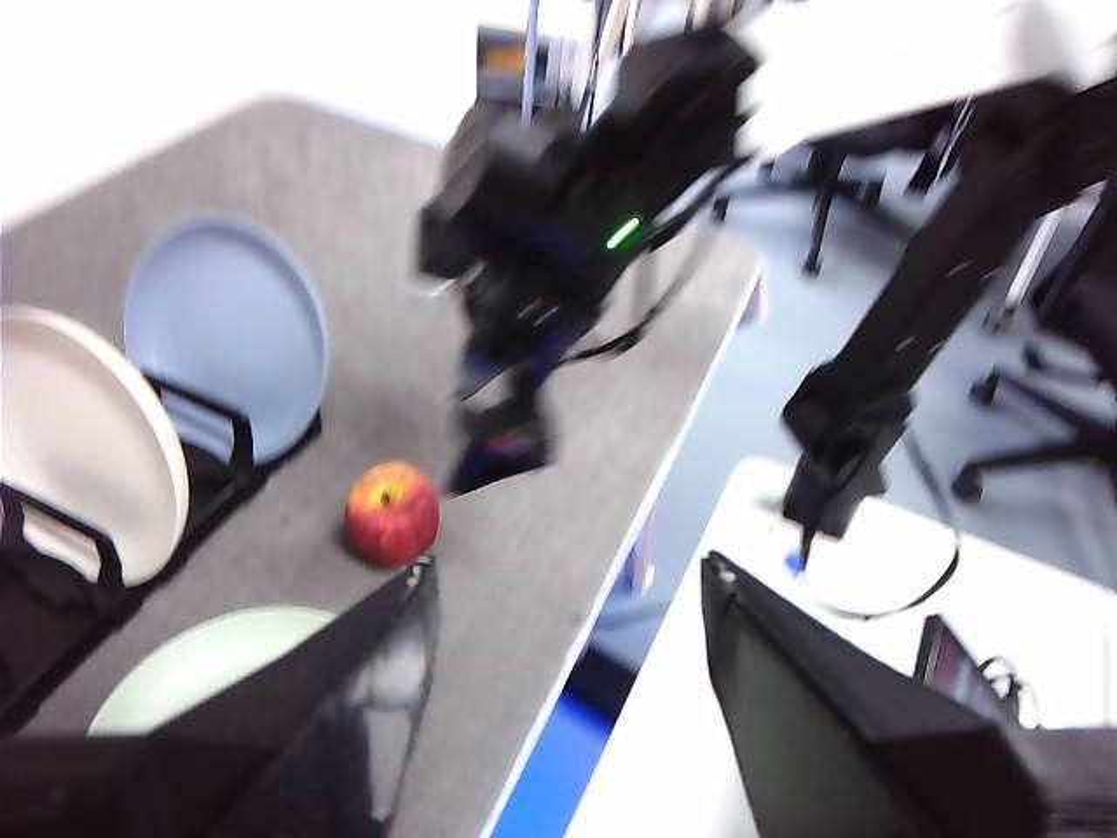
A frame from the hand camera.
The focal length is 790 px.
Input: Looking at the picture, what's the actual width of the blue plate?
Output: 19.3 cm.
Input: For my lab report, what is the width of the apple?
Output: 6.9 cm.
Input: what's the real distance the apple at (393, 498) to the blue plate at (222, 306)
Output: 22.7 cm.
